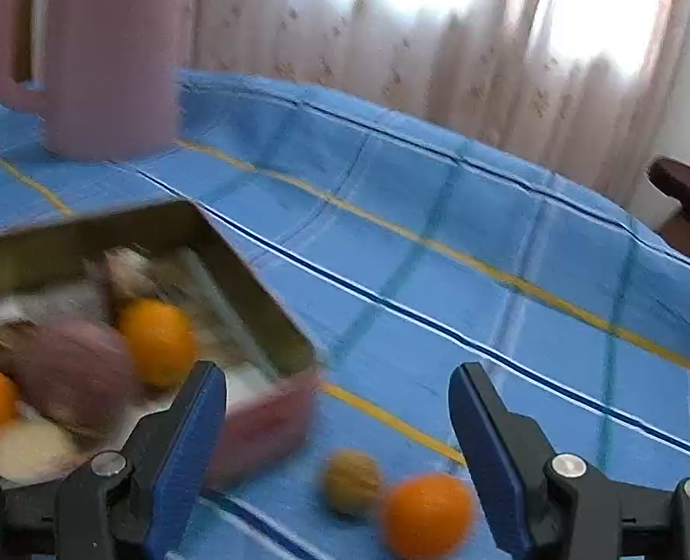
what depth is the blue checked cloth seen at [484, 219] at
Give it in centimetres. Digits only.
34.4
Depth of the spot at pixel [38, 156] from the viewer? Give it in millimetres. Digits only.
354
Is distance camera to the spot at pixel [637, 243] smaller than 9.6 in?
Nope
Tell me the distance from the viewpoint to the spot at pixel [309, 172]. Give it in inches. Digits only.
15.2
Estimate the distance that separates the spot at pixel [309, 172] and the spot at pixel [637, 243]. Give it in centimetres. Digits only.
27.1
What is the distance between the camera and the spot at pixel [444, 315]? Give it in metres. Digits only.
0.287
